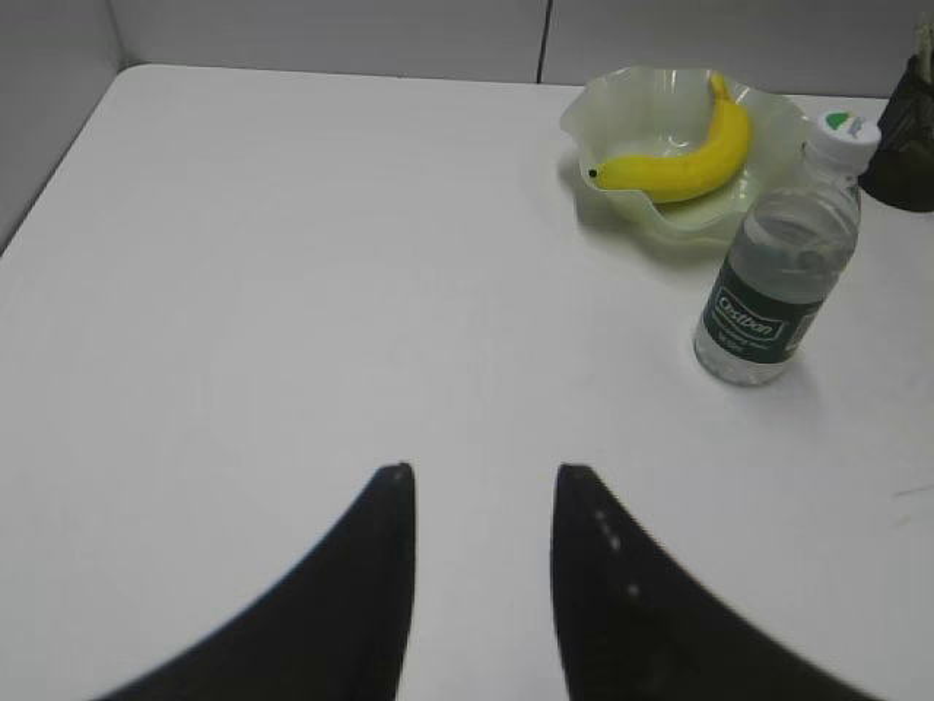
Q1. How wide is the bottle, so I know how far to open the claw, in millimetres? Roughly is fine. Answer in JSON.
A1. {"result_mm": 58}

Q2. what length is the bottle
I need it in millimetres. Roughly is fine. Answer in JSON.
A2. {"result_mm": 171}

Q3. distance from the banana near (673, 178) to the bottle near (793, 247), in millimetres? Roughly is fine. Answer in JSON.
A3. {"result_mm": 184}

